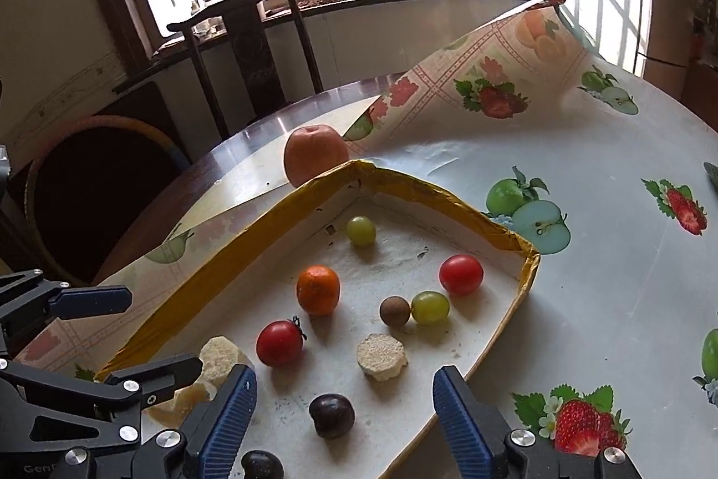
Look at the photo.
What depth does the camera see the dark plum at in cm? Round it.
I'd say 19 centimeters.
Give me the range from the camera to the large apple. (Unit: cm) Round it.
32 centimeters, roughly.
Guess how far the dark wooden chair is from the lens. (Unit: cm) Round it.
Roughly 89 centimeters from the viewpoint.
